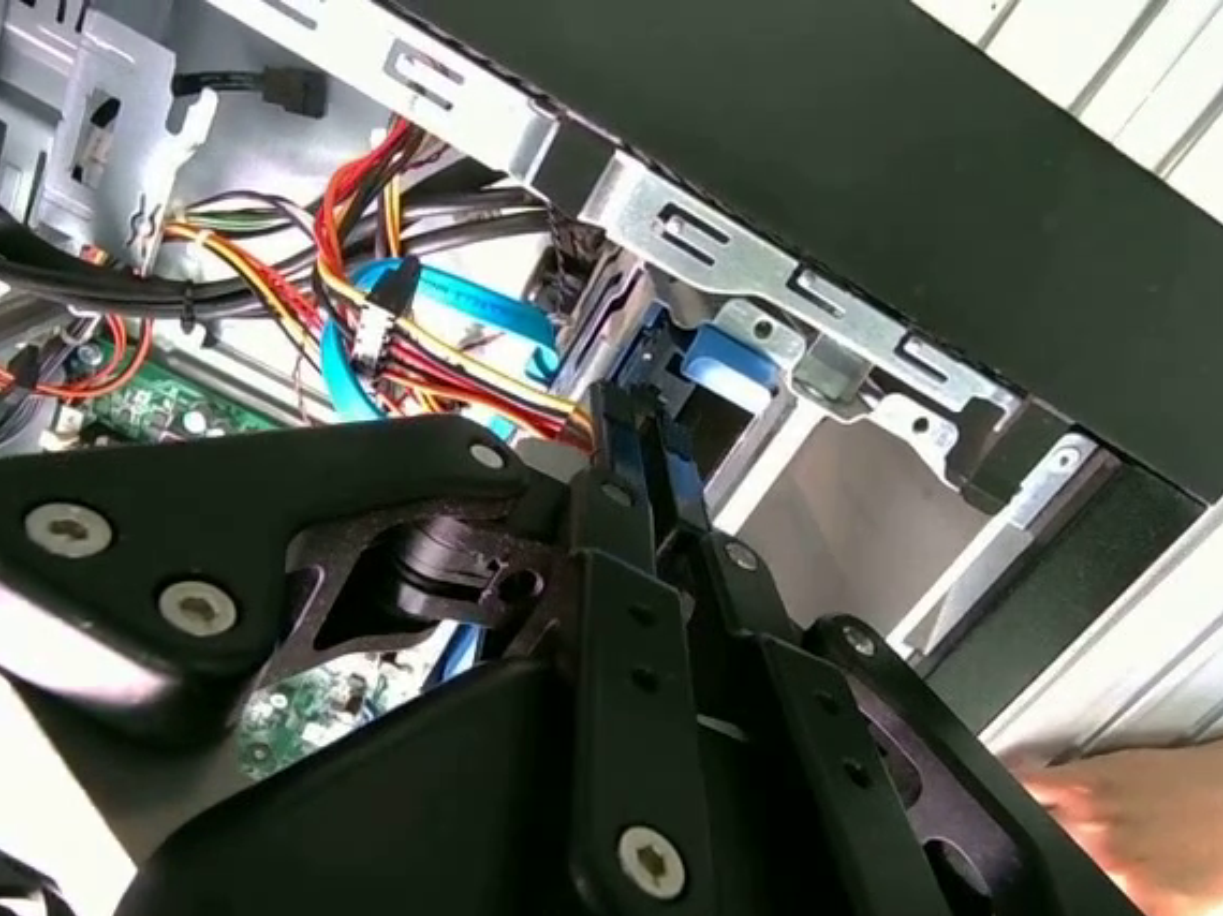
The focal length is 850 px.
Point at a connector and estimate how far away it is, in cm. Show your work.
Position in the image: (299, 91)
Edge pixels: (262, 91), (326, 95)
Span in pixels = √((326 - 262)² + (95 - 91)²) = 64 px
Actual span ≈ 2.1 cm
Distance from the camera = focal length · actual span / span in pixels = 850 · 2.1 / 64 = 27.9 cm
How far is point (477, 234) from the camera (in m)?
0.228
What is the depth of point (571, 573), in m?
0.098
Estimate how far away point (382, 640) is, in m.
0.114
